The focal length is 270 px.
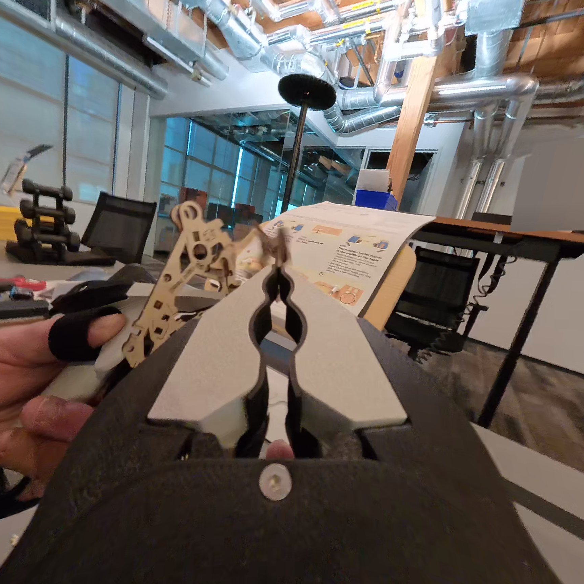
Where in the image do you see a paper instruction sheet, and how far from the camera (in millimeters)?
[341,246], 494 millimeters

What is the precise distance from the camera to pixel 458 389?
7.813ft

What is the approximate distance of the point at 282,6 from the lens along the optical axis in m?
2.688

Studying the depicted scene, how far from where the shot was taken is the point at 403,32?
2.358 m

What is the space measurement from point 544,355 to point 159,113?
21.662 feet

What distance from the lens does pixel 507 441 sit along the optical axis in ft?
1.774

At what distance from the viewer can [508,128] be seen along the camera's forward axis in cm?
299.6

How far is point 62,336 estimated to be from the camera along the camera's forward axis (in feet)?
0.476

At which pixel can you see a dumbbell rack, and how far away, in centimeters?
(44, 221), 106.9 centimeters

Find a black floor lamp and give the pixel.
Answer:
(297,144)

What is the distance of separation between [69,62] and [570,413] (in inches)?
282.54

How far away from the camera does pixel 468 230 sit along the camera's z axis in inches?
60.65

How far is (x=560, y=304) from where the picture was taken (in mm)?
3509

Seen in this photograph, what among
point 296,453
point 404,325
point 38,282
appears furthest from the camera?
point 404,325

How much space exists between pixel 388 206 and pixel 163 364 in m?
1.835

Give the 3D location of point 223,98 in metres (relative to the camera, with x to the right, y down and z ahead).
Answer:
(-0.957, -2.642, 3.695)

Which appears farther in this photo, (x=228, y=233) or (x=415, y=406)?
(x=228, y=233)

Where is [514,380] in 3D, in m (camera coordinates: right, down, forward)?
(2.230, 0.899, 2.880)

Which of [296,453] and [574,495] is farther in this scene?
[574,495]

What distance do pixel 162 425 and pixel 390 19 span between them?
331.7 centimetres
